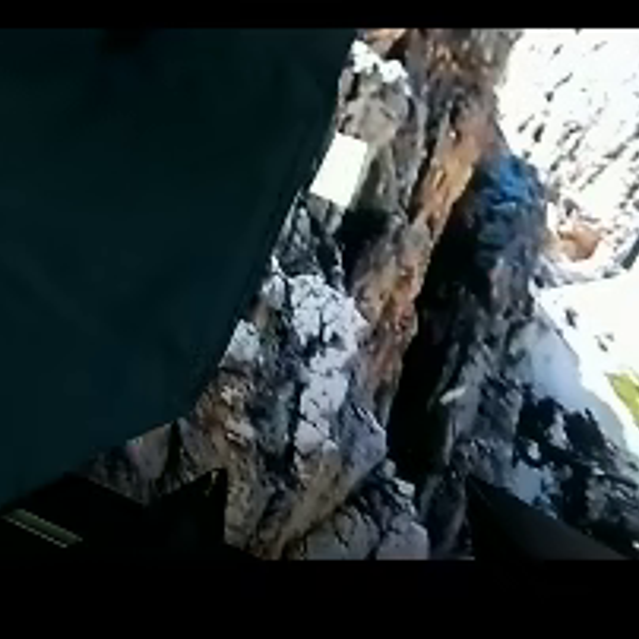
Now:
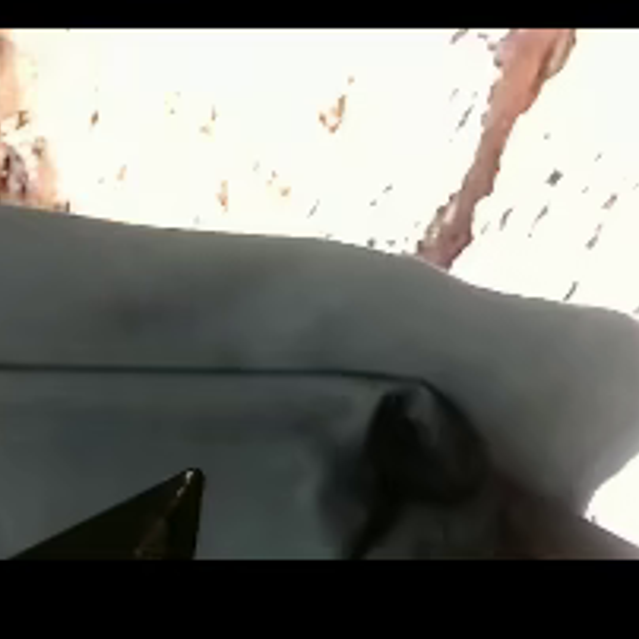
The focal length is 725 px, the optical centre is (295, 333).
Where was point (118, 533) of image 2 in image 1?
on the gripper
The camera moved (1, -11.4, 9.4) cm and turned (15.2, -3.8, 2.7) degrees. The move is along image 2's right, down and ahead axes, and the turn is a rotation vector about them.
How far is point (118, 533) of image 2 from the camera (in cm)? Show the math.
Same point in image 1: it moves with the camera, so can't triangulate
Depth ~ 14.9 cm
